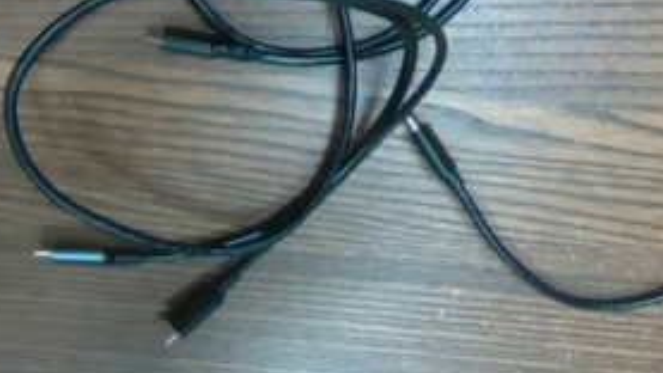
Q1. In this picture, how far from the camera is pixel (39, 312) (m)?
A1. 0.323 metres

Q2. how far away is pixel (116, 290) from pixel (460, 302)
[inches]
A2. 5.8 inches

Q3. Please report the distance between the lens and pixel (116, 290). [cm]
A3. 32.5 centimetres

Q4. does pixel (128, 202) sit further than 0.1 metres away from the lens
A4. yep

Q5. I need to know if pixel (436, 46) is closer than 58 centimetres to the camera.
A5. yep

